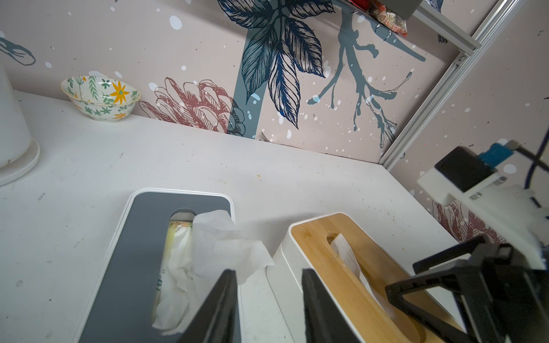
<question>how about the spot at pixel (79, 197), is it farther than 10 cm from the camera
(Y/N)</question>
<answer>Y</answer>
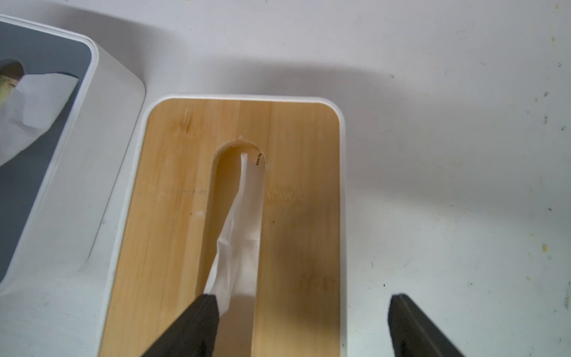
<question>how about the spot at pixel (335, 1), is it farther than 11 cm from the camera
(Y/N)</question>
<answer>Y</answer>
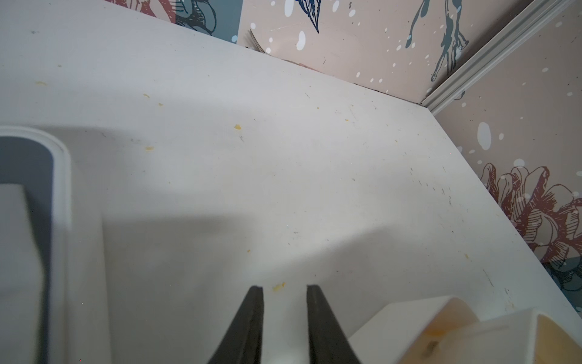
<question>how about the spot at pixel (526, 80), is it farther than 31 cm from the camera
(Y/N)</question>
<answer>Y</answer>
